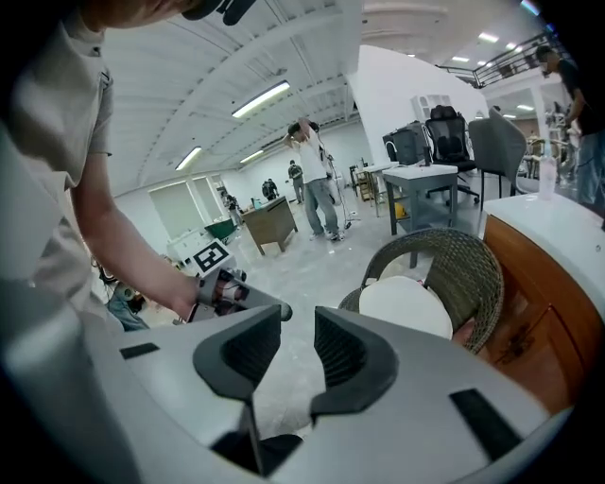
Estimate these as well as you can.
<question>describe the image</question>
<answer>A fisheye view past two dark gripper jaws shows a large room with several people, desks and chairs, including a woven chair with a pale seat close by.</answer>
<question>How far into the scene is the spot at pixel (406,225), counting from the camera? [metres]</question>
<answer>about 1.32 meters</answer>
<question>Which sits in front relative to the camera, the spot at pixel (223,147) or the cushion @ (407,307)?</question>
<answer>the cushion @ (407,307)</answer>
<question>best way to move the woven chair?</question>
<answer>Hold the frame firmly, lift, don't drag</answer>
<question>How far away from the viewer does the spot at pixel (260,128) sit? [metres]</question>
<answer>about 3.79 meters</answer>
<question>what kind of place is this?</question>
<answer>It's a big, bright indoor workspace with a shiny pale floor and strip lights on the ceiling.</answer>
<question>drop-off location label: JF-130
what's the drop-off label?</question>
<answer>The drop-off label is JF-130.</answer>
